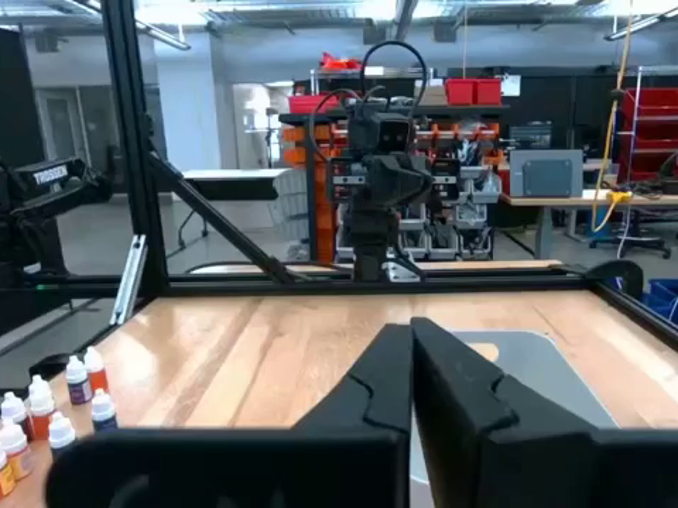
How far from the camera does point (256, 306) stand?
2.355 ft

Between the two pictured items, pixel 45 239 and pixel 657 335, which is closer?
pixel 657 335

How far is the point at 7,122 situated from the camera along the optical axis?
8.877ft

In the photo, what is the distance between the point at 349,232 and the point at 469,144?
1629 millimetres

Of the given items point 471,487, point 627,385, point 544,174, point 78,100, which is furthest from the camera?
point 78,100

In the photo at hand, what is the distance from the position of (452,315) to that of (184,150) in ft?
16.54

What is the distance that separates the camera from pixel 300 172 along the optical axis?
2.77 meters

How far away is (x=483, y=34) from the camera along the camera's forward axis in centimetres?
453.1

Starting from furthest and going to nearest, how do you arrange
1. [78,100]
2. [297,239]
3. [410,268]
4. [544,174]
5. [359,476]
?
[78,100], [297,239], [544,174], [410,268], [359,476]

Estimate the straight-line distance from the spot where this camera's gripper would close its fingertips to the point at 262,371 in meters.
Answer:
0.44

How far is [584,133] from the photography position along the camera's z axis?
13.689 ft

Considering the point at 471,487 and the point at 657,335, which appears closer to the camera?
the point at 471,487

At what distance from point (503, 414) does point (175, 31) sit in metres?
5.69

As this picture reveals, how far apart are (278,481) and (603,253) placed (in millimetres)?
4007

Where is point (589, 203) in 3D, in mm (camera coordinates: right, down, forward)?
(1202, -240, 2115)

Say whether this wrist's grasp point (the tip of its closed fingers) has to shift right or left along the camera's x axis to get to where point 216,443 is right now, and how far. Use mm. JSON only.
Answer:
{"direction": "left", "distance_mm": 26}

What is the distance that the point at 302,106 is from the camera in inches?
103.85

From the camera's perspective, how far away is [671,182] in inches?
90.31

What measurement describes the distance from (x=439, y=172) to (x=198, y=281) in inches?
66.17

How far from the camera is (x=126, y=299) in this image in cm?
69.5

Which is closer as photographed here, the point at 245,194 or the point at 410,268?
the point at 410,268

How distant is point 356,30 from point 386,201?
483.9 cm

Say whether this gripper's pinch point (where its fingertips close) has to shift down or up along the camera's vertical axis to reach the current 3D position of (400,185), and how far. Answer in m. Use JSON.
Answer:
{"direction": "up", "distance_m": 0.099}

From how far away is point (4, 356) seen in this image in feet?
8.14

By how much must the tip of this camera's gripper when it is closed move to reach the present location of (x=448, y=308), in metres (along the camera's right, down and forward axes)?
(0.148, 0.062, 0.568)

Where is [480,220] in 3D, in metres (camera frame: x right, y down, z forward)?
(0.708, -0.165, 2.238)

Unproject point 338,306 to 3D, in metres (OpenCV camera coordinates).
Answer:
(0.000, 0.081, 0.702)
